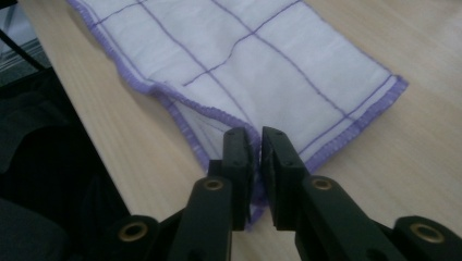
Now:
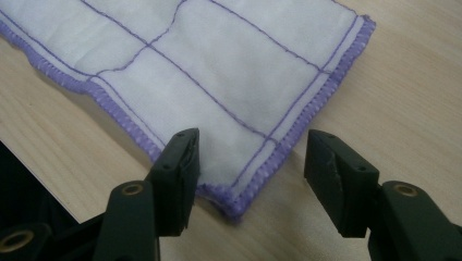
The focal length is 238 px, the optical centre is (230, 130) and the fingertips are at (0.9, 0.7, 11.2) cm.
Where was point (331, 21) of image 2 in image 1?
[365, 76]
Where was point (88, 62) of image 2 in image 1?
[159, 75]
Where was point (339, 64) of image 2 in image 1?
[364, 114]
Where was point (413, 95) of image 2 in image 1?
[441, 154]
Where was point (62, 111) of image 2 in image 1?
[131, 112]
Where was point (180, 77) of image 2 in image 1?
[227, 101]
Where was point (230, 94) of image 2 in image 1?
[263, 121]
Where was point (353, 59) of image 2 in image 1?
[378, 112]
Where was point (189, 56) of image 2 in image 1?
[237, 85]
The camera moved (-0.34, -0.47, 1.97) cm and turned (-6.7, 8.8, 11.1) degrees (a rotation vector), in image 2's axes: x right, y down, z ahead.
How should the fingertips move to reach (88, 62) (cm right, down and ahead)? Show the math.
Match in image 1: (159, 75)
Lens distortion: small
With the camera's turn undone = (159, 75) rotated by (6.7, -8.8, -11.1) degrees = (101, 60)
Parallax in x = 101 − 88 = 13 px
Pixels from centre = 101 − 230 = -129 px
Depth = (focal length × move right − pixels from centre × move ahead) ÷ parallax = (238 × (-0.34) − (-129) × 1.97) ÷ 13 = (-80.92 − (-254.13)) ÷ 13 = 173.21 ÷ 13 = 13.3 cm
Right of the camera = (x − centre x) × depth ÷ focal length = (88 − 230) × 13.3 ÷ 238 = -7.9 cm
Down from the camera = (y − centre y) × depth ÷ focal length = (62 − 130) × 13.3 ÷ 238 = -3.8 cm
Offset = (right, down, depth) − fingertips = (-7.9, -3.8, 13.3) − (0.9, 0.7, 11.2) = (-8.8, -4.5, 2.1) cm
Between the fingers? no
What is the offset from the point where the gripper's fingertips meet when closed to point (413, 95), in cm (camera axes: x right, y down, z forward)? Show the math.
Match in image 1: (441, 154)
Lens distortion: small
With the camera's turn undone = (441, 154) rotated by (6.7, -8.8, -11.1) degrees = (382, 92)
Parallax in x = 382 − 413 = -31 px
Pixels from centre = 382 − 230 = 152 px
Depth = (focal length × move right − pixels from centre × move ahead) ÷ parallax = (238 × (-0.34) − 152 × 1.97) ÷ (-31) = (-80.92 − 299.44) ÷ (-31) = -380.36 ÷ (-31) = 12.3 cm
Right of the camera ≈ 9.6 cm
Down from the camera ≈ -1.9 cm
Offset = (right, down, depth) − fingertips = (9.6, -1.9, 12.3) − (0.9, 0.7, 11.2) = (8.7, -2.6, 1.1) cm
Between the fingers? no
